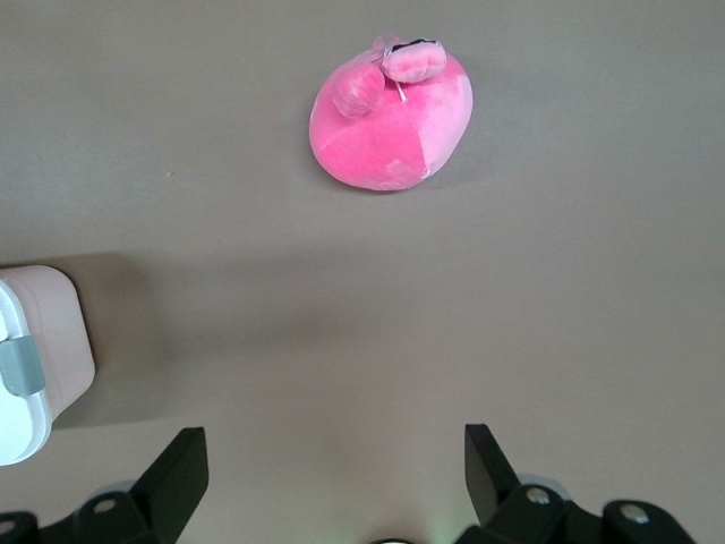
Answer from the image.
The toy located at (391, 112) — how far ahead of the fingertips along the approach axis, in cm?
28.4

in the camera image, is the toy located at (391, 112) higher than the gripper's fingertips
yes

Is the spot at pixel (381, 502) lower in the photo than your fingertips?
yes

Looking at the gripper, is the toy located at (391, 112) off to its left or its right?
right

